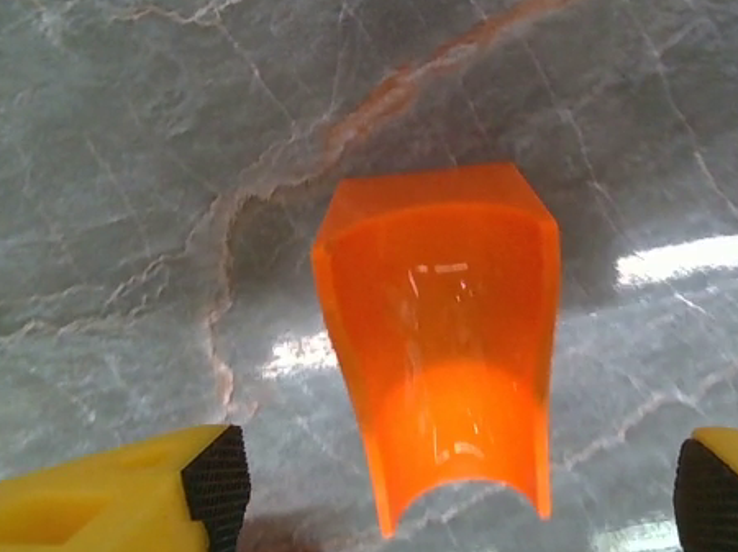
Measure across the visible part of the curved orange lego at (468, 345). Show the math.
True span ~ 3.1 cm
Endpoints: (340, 361), (552, 335)
Span in the image = sqrt((552 - 340)**2 + (361 - 335)**2) = 214 px
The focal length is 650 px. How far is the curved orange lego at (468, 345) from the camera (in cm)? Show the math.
Distance = focal length * true span / span in the image = 650 * 3.1 / 214 = 9.4 cm
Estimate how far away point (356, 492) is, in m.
0.136
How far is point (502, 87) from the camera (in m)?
0.114
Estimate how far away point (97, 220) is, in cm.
11.6
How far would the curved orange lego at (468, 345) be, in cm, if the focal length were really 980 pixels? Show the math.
Distance = focal length * true span / span in the image = 980 * 3.1 / 214 = 14.2 cm
